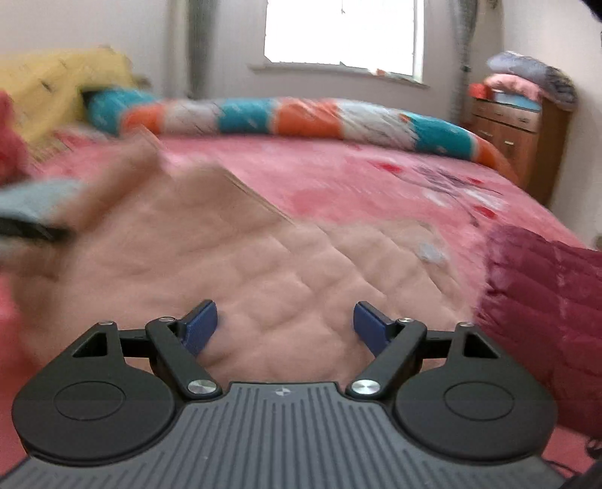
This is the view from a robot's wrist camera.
From this vantage point, how far off is the spot at x=239, y=16 in metres? Answer in a sentence. It's 1.704 metres away.
From this vantage point, how far off is the spot at x=383, y=380 in metres? Answer in a sentence. It's 0.061 metres away.
From this vantage point, how far off is the spot at x=495, y=167 in metres? Answer in a sentence. It's 0.826 metres away.
From this vantage point, how far off is the spot at x=254, y=67 in metres? Answer in a sentence. It's 1.940 metres away.
From this vantage point, how far off is the spot at x=370, y=135 in metres? Answer in a sentence. It's 0.858 metres away.
From this vantage point, how far off is the spot at x=413, y=138 in metres? Answer in a sentence. It's 0.840 metres away.
What's the distance to the spot at x=107, y=327 from the camera position in metres? Answer in a sentence. It's roughly 0.075 metres from the lens.
